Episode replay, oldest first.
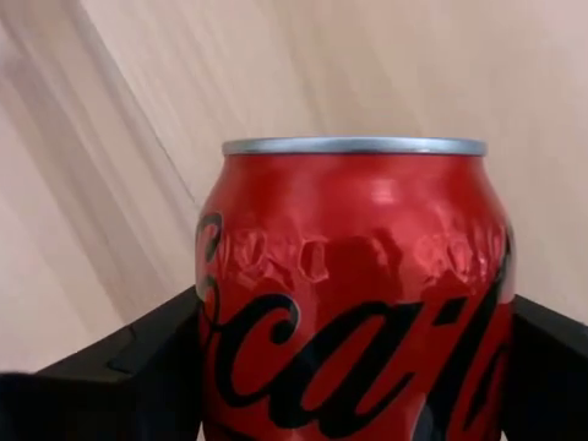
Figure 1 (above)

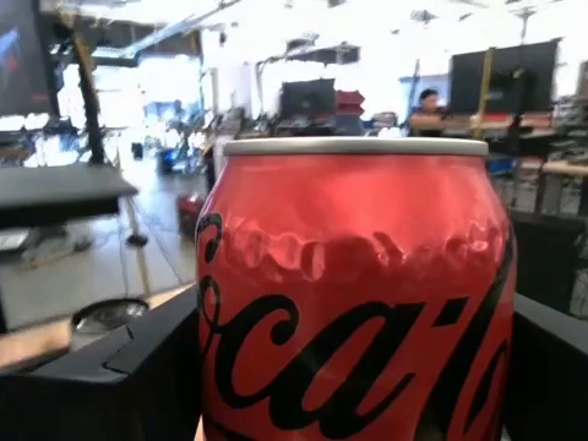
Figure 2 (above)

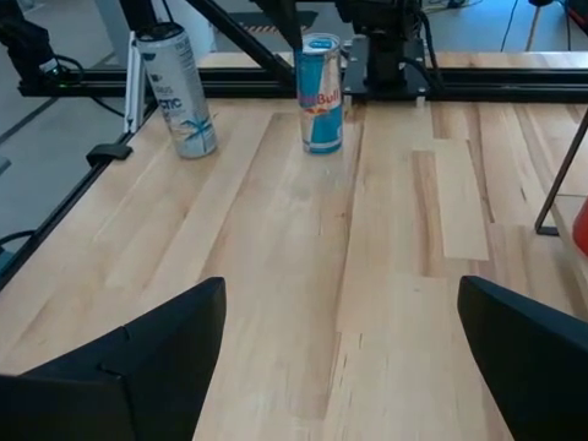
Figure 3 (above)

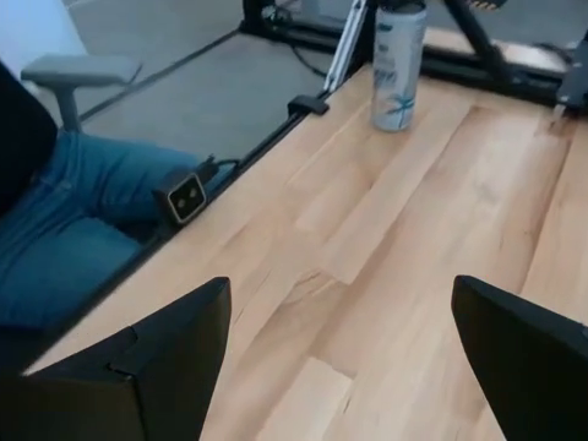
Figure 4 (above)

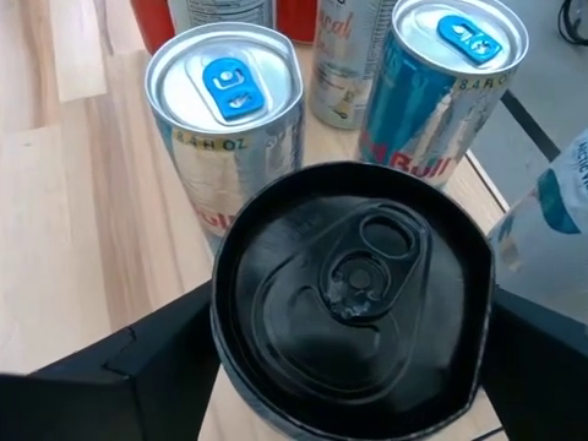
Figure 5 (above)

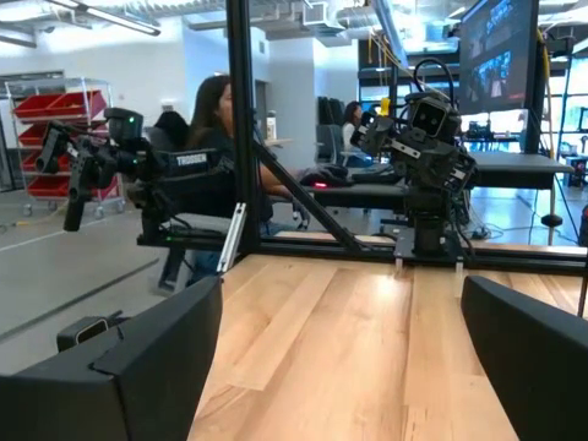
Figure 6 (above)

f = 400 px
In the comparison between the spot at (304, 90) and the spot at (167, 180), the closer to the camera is the spot at (167, 180).
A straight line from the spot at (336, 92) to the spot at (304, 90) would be 40 cm long.
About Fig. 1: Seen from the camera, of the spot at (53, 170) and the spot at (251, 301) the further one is the spot at (53, 170).
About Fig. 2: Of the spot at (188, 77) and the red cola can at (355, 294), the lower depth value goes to the red cola can at (355, 294).
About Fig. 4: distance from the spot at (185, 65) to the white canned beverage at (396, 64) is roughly 243 cm
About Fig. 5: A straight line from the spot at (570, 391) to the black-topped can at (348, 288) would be 4 cm long.
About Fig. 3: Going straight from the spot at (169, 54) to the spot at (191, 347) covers 43 cm.
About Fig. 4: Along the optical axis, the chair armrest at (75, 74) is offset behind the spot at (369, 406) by 45 cm.
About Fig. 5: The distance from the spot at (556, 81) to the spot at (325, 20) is 186 cm.
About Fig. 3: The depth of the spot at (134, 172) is 53 cm.
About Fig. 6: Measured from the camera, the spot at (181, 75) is 515 cm away.
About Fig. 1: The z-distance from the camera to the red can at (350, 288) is 6 cm.
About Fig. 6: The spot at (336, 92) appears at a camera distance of 504 cm.
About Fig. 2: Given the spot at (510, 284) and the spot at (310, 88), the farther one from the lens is the spot at (310, 88).
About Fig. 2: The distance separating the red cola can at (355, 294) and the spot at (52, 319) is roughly 273 cm.
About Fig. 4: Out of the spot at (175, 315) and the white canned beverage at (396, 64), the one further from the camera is the white canned beverage at (396, 64).
